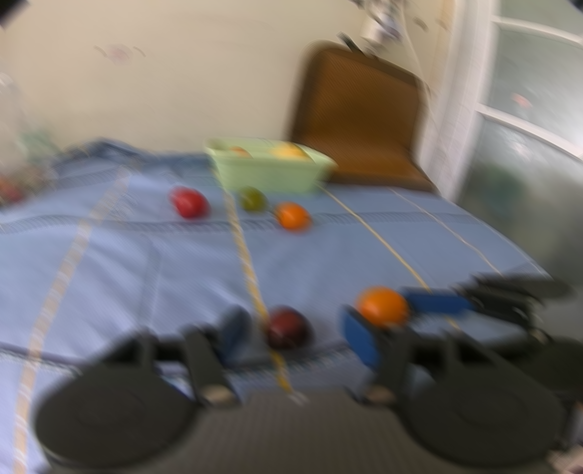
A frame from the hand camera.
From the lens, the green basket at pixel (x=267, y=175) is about 33.1 centimeters away.
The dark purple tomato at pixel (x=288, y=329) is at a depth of 14.2 centimeters.
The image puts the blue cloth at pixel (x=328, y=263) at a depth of 23.3 centimeters.
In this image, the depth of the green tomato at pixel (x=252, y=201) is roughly 28.3 centimeters.
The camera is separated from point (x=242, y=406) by 5.3 centimeters.
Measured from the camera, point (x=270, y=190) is 34.8 centimeters away.
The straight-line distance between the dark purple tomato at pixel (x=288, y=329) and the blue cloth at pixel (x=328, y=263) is 10.2 centimeters.
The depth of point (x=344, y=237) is 28.0 centimeters.
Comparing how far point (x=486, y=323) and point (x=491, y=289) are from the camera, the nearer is point (x=491, y=289).
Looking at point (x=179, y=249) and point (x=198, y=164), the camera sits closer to point (x=179, y=249).
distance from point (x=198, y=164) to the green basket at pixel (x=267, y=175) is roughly 17.8 centimeters
